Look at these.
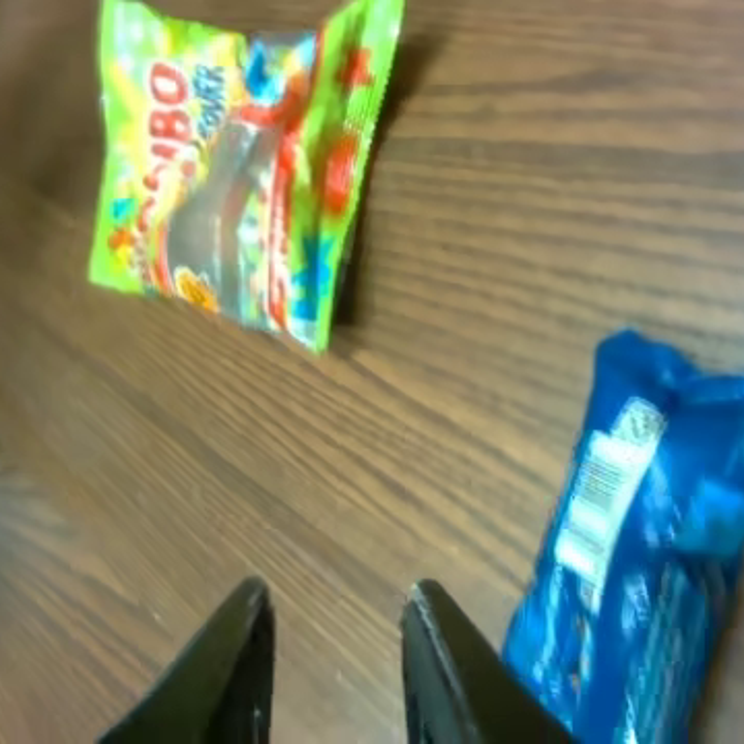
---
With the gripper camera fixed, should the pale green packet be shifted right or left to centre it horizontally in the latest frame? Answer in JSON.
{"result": "right"}
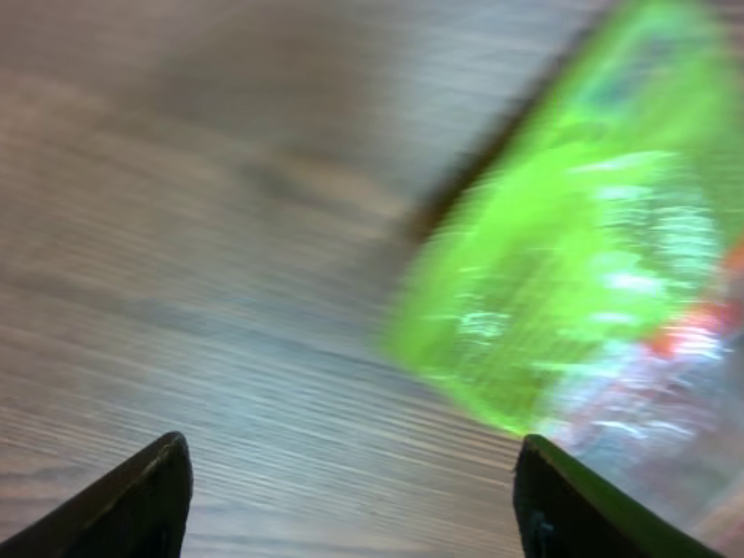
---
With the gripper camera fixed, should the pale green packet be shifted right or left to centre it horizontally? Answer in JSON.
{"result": "left"}
